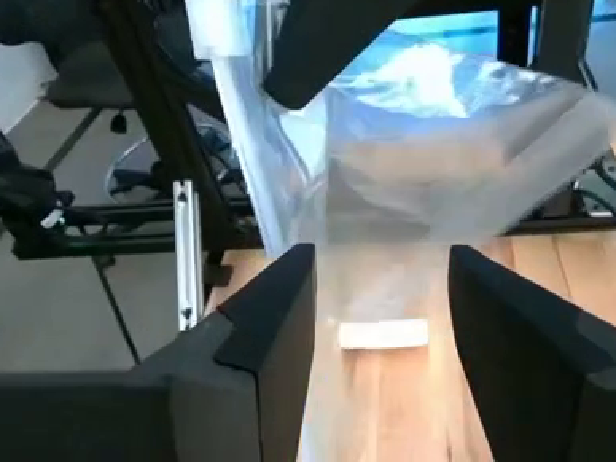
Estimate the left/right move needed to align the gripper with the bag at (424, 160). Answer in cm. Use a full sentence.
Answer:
In the left-right direction, the bag at (424, 160) is displaced from the claw by 1.5 centimeters right.
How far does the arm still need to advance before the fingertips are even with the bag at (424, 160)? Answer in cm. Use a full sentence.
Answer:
For the fingertips to be even with the bag at (424, 160), the arm must advance 4.8 centimeters.
